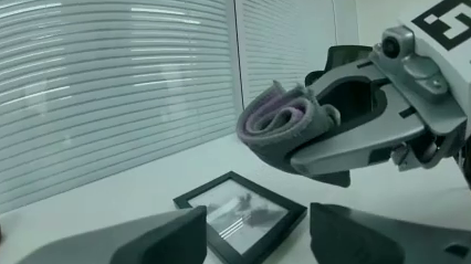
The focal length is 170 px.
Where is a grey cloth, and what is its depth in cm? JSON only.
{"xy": [281, 119], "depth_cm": 11.0}
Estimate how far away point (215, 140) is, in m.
0.52
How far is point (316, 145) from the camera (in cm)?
11.5
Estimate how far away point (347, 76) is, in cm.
13.9
